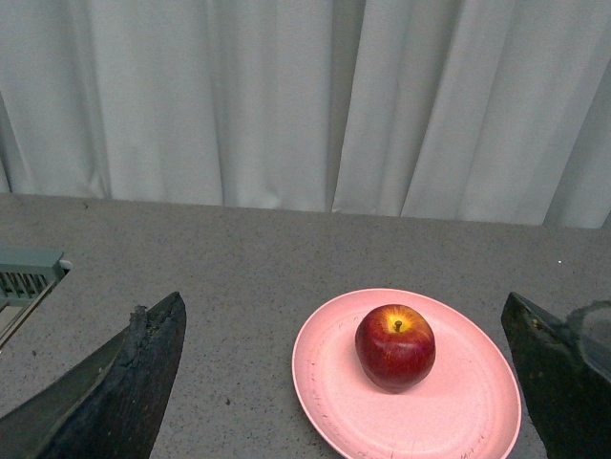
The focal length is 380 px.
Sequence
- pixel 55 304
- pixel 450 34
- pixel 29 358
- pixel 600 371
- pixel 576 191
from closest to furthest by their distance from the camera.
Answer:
pixel 600 371, pixel 29 358, pixel 55 304, pixel 450 34, pixel 576 191

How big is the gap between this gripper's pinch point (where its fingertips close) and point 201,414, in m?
0.322

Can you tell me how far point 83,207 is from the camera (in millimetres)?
670

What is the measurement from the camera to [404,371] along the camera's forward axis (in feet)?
1.157

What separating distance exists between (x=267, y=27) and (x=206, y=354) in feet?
1.462

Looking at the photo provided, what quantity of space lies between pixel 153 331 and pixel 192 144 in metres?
0.603

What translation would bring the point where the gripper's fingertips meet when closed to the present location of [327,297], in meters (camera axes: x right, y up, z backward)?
(0.021, -0.065, -0.409)

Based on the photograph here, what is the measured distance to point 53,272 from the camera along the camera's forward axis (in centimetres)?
54.1

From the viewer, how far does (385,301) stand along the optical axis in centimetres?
47.9

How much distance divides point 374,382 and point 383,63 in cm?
43.2

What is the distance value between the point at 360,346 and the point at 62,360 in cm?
32.0

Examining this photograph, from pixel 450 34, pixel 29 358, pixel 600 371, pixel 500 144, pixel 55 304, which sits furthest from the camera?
pixel 500 144

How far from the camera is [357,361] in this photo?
0.417 metres

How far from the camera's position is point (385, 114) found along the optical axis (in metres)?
0.593

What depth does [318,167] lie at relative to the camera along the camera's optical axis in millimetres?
650

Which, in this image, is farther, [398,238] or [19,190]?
[19,190]

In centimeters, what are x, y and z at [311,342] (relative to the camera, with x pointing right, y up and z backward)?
(0.8, -11.9, -42.3)

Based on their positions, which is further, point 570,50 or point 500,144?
point 500,144

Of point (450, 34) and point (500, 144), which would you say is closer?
point (450, 34)

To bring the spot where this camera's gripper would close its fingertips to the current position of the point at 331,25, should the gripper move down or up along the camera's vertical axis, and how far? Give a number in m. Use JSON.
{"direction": "up", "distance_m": 0.314}

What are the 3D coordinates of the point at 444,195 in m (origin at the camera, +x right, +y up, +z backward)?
(0.246, 0.070, -0.671)

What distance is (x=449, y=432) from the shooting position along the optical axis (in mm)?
356

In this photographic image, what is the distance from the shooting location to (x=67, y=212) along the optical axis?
653 mm

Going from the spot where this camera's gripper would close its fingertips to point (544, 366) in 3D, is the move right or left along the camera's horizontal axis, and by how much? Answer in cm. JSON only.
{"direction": "right", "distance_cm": 4.2}

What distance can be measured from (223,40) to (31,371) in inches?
19.16

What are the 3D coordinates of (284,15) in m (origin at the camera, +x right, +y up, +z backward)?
(-0.028, 0.305, -0.526)

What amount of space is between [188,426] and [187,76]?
47.9cm
